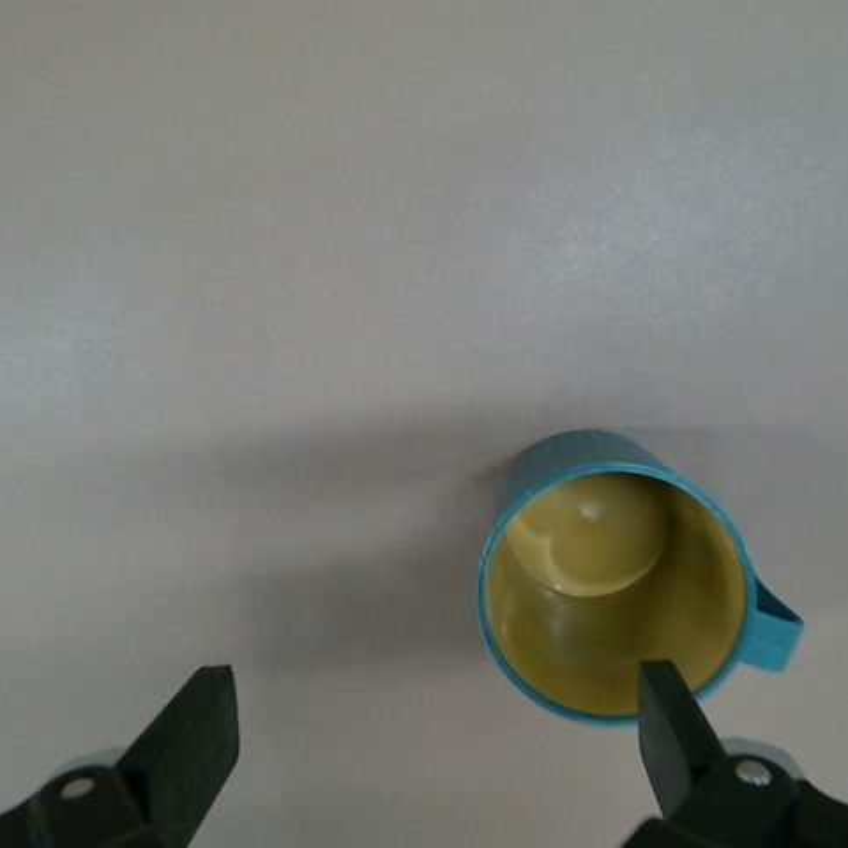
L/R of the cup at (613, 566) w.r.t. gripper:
right
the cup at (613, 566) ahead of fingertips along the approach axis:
126 millimetres
